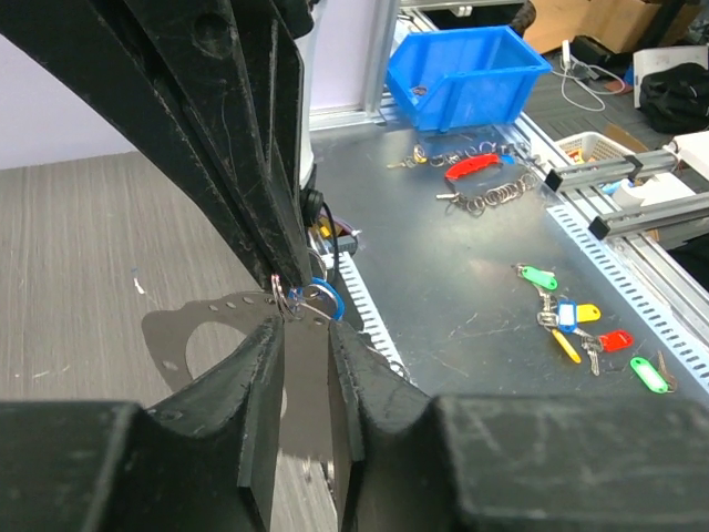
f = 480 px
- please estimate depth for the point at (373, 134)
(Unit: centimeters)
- approx. 85.9 cm
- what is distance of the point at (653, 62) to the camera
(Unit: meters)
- approx. 2.778 m
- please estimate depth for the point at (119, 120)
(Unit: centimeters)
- approx. 10.6 cm
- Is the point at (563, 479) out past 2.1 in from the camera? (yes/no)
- no
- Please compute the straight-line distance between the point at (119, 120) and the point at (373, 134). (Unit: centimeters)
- approx. 78.3 cm
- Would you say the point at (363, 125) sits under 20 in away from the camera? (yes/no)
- no
